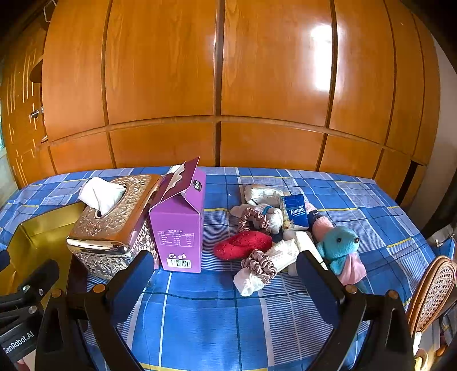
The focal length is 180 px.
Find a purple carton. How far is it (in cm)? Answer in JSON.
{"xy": [180, 228], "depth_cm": 19.4}
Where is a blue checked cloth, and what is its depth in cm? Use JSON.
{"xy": [200, 314], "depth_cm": 19.0}
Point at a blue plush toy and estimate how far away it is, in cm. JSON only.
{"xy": [340, 245], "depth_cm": 22.3}
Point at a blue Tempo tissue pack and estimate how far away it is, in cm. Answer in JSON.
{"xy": [297, 213], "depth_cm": 31.4}
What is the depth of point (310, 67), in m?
0.386
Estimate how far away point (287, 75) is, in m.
0.410
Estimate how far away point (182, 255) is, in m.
0.220
